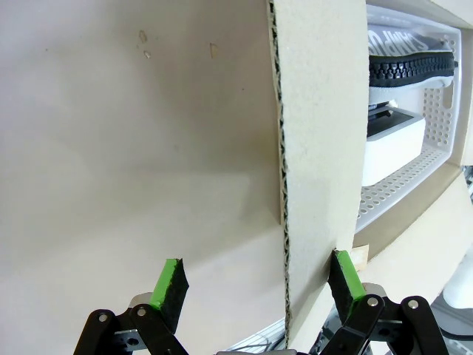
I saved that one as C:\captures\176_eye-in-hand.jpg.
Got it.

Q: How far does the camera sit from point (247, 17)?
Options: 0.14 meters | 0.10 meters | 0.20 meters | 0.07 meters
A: 0.20 meters
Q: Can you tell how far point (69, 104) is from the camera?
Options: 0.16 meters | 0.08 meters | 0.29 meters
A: 0.16 meters
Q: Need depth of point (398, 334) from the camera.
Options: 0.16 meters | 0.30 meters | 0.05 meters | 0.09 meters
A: 0.09 meters
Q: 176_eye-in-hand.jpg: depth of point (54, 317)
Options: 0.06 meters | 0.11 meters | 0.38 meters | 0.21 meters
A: 0.21 meters
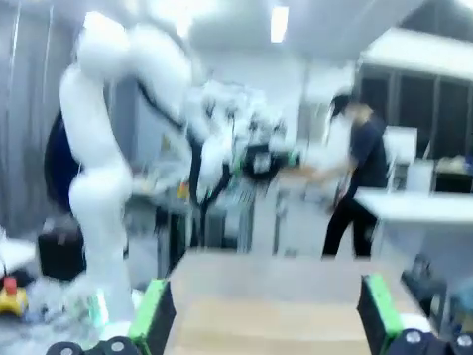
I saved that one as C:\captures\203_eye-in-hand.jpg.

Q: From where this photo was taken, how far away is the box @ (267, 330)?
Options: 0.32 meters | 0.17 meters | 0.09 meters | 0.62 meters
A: 0.62 meters
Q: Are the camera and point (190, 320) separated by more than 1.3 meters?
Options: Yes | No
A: No
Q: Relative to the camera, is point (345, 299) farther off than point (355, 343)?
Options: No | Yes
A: Yes
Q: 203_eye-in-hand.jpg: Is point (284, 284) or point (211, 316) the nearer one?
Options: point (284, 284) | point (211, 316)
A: point (211, 316)
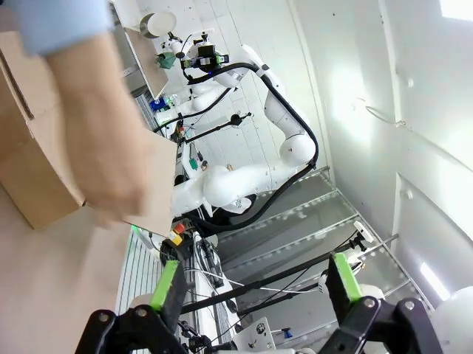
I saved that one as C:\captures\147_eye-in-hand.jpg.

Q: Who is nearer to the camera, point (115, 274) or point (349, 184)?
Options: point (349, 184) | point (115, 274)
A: point (115, 274)
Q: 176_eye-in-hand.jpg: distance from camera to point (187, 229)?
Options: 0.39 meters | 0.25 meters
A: 0.25 meters
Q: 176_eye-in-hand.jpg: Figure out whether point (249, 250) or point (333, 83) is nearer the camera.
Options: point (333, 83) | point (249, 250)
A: point (333, 83)
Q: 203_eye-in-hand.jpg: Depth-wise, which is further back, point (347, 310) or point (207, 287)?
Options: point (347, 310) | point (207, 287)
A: point (207, 287)
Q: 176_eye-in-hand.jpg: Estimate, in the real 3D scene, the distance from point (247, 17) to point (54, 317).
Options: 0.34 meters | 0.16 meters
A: 0.34 meters
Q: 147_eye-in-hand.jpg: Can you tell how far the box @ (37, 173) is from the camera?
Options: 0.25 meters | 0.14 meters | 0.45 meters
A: 0.25 meters
